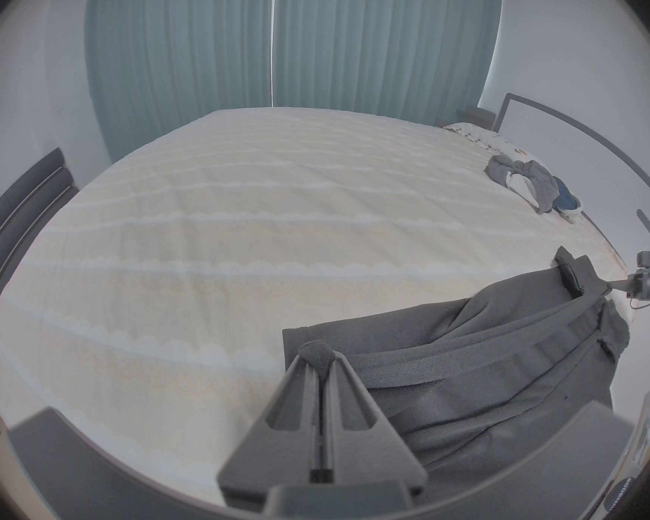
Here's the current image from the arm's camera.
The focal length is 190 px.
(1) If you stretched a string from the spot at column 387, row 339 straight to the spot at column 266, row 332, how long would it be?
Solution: 0.084 m
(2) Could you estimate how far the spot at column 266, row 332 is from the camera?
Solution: 0.128 m
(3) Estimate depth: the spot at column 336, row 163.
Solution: 0.333 m
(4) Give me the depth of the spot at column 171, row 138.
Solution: 0.456 m
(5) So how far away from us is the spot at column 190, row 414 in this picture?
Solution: 0.085 m
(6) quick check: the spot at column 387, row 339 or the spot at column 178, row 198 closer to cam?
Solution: The spot at column 387, row 339
